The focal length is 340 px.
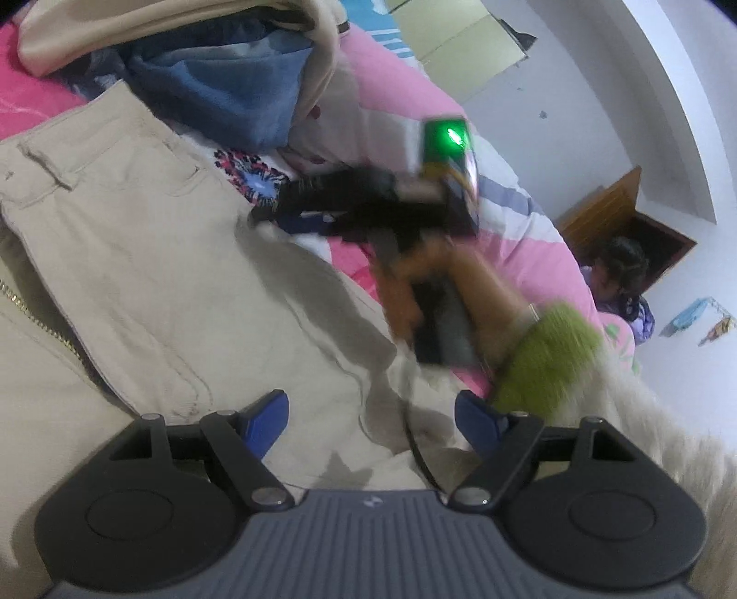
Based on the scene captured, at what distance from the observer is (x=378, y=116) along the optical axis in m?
0.358

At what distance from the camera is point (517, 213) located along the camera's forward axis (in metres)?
0.448

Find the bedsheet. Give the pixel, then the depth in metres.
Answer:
(248,165), 0.332 metres

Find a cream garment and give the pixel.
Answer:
(152, 22)

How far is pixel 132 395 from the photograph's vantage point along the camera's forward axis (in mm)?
96

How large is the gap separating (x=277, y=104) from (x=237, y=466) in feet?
1.112

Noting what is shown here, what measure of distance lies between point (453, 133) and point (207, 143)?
0.772 ft

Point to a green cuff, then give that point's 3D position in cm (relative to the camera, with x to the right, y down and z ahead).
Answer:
(547, 354), at (9.7, 2.0, 17.1)

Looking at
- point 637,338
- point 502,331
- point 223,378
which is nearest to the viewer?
point 223,378

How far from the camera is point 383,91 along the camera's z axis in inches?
13.57

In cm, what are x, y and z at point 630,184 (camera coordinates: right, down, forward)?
(177.8, -91.2, 173.5)

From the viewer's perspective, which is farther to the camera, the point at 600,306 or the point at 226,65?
the point at 600,306

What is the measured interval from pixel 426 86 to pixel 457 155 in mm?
250

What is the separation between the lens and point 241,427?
0.319 feet

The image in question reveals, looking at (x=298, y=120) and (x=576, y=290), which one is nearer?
(x=298, y=120)

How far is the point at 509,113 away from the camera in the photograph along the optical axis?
6.351 feet

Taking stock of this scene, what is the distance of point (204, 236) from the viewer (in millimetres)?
183

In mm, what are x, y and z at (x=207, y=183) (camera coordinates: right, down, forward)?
(-123, -100, 223)

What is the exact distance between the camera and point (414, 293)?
21.2cm

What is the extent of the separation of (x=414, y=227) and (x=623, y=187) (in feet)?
7.917
